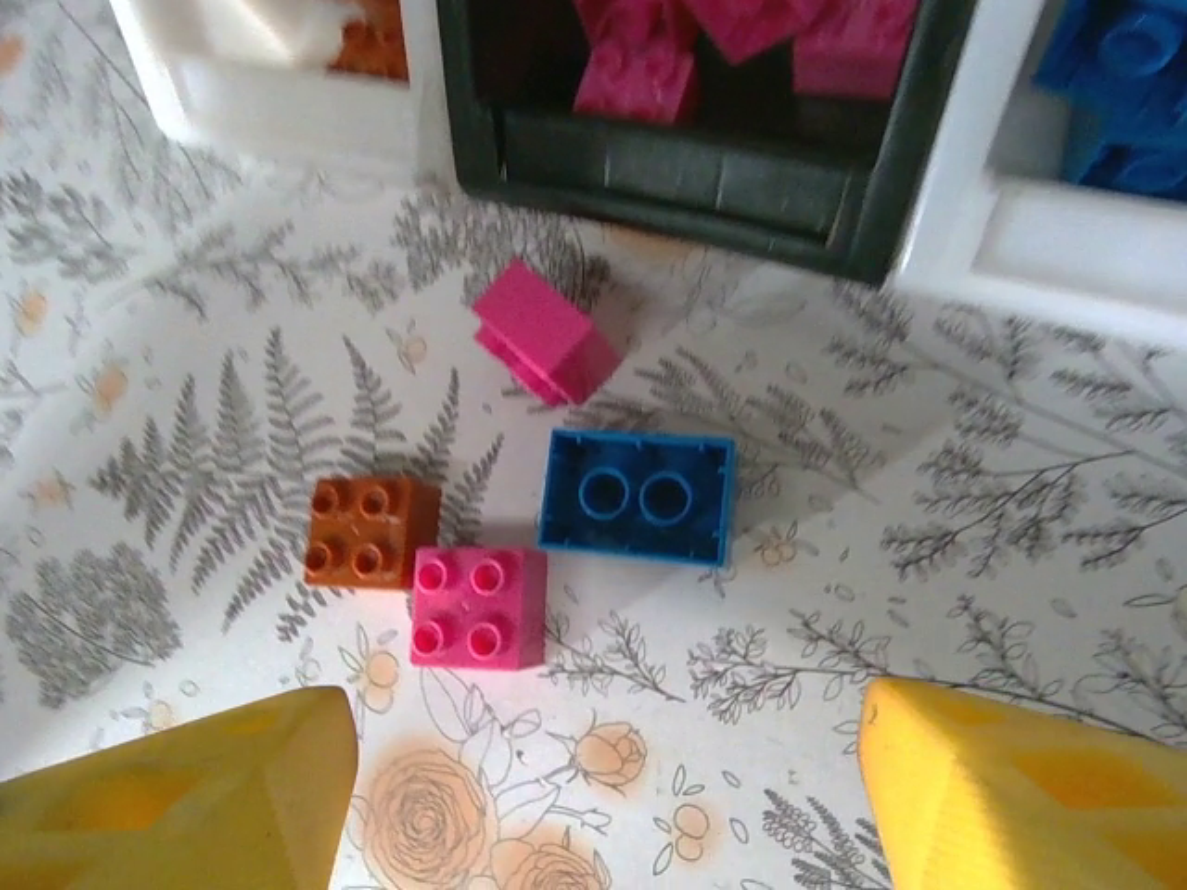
Query: If the orange brick located at (368,529) were moved halfway toward the blue brick located at (624,492), would it then be right of the blue brick located at (624,492) in the camera's view?
Result: no
Query: Suppose the orange brick located at (368,529) is dragged straight away from the blue brick located at (624,492). Which way does it move in the camera's view, left or right?
Result: left
